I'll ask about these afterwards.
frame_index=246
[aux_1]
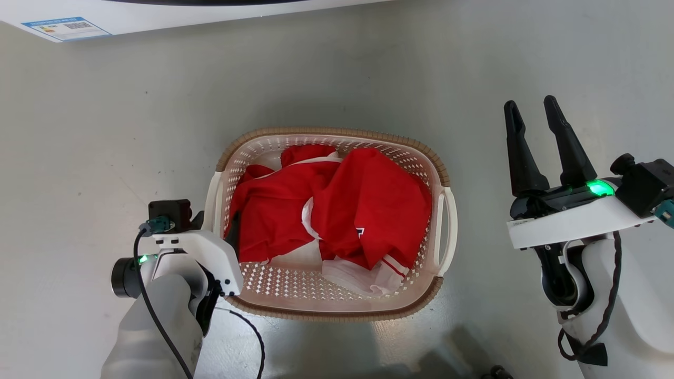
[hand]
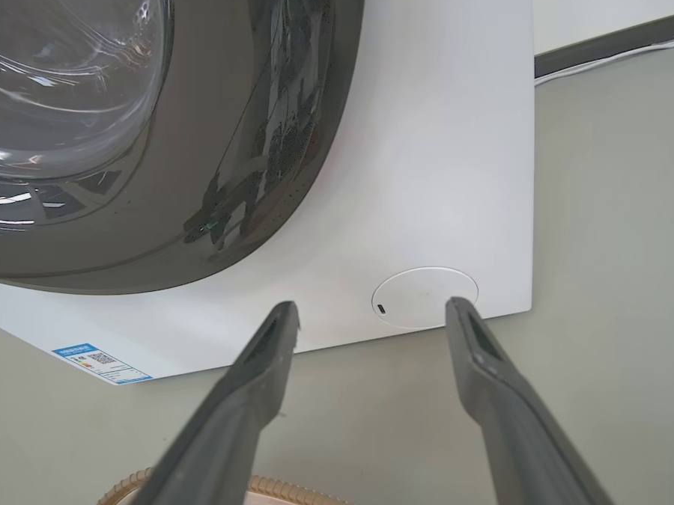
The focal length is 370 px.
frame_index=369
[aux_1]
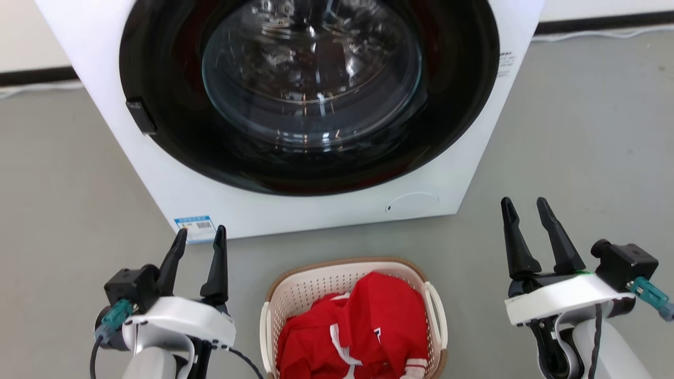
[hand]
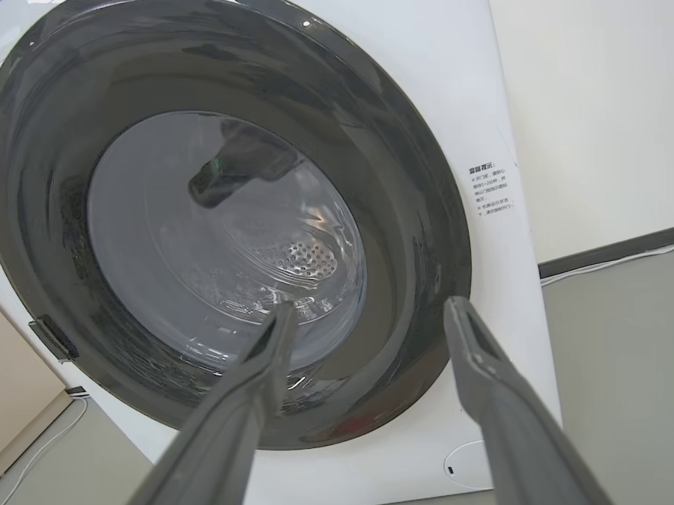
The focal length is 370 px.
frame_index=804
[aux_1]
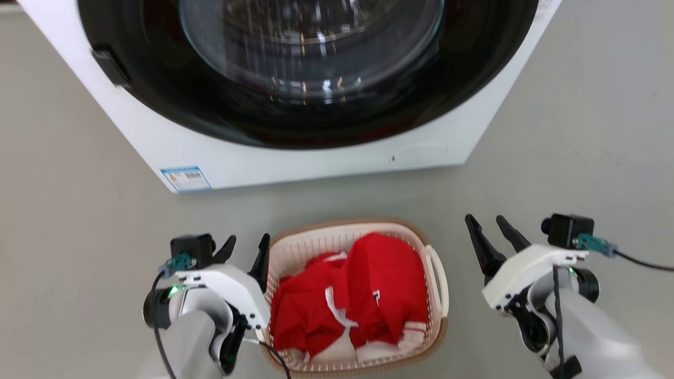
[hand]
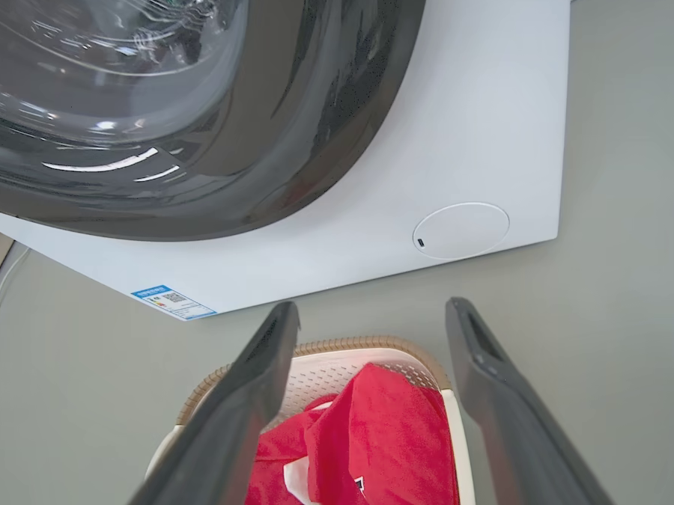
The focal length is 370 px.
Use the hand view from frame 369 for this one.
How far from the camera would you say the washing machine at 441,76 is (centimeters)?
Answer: Roughly 28.5 centimetres.
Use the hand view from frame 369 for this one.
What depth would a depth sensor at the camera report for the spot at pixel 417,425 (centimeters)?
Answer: Roughly 46.7 centimetres.
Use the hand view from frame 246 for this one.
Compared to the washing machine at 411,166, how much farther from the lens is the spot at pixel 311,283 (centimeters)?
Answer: Roughly 10.6 centimetres.
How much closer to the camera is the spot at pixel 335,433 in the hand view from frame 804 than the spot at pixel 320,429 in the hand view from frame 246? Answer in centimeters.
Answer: 9.5 centimetres.
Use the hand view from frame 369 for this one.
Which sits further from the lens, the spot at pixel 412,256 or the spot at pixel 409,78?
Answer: The spot at pixel 412,256.
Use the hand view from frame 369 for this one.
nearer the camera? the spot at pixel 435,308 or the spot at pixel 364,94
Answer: The spot at pixel 364,94.
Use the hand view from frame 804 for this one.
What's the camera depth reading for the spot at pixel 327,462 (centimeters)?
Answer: Roughly 34.3 centimetres.
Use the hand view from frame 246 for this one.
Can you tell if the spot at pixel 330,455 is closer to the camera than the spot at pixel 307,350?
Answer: Yes.
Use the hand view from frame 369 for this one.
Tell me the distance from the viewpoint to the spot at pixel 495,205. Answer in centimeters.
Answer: Roughly 32.4 centimetres.
